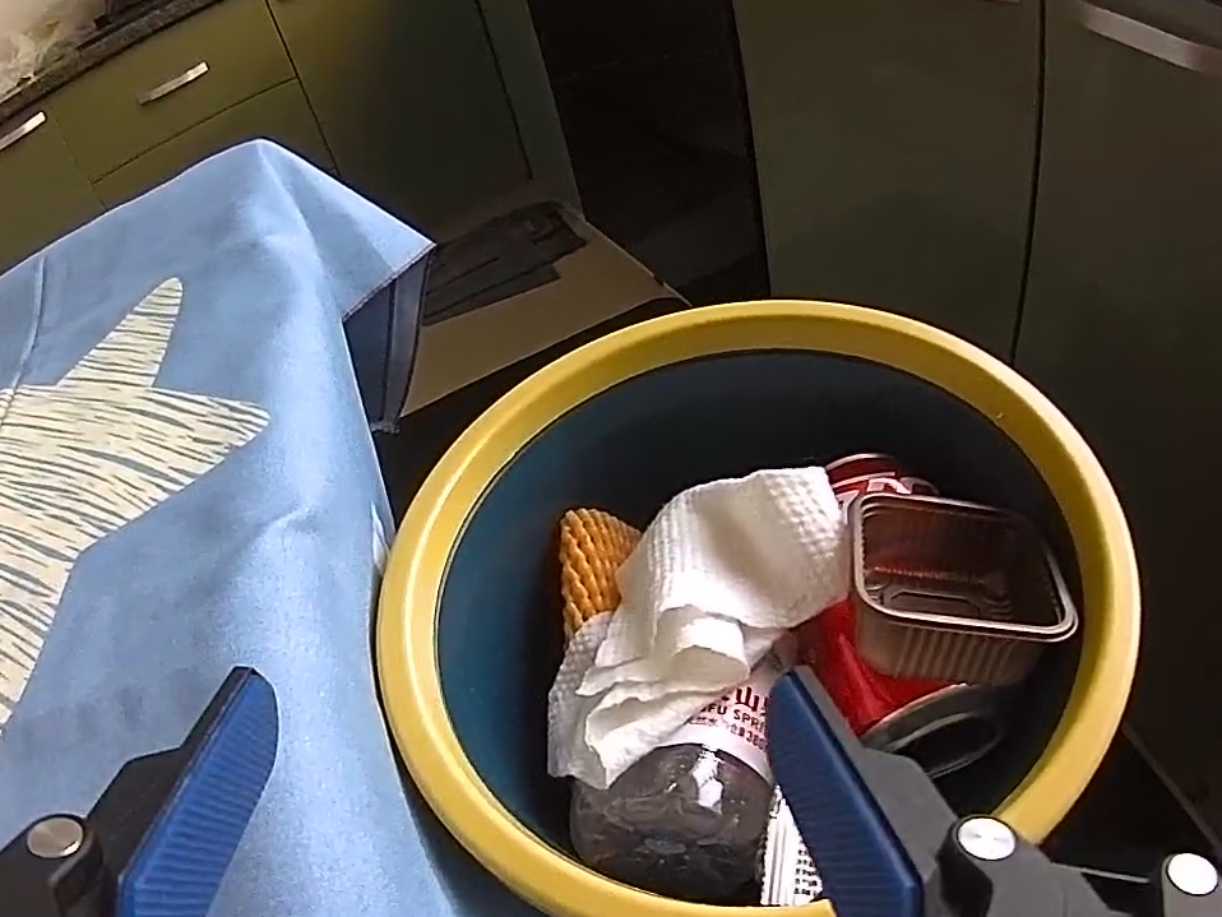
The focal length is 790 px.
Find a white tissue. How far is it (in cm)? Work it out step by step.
Pixel: (735, 563)
Edge pixels: (550, 726), (830, 486)
Size in pixels = sqrt((830 - 550)^2 + (726 - 486)^2) = 369 px
True size ≈ 12.3 cm
Depth = focal length * true size / size in pixels = 790 * 12.3 / 369 = 26.3 cm
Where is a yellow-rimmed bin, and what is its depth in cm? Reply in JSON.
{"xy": [693, 397], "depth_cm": 30.1}
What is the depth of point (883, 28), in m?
0.528
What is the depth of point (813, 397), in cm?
28.7
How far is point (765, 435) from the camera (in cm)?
30.2
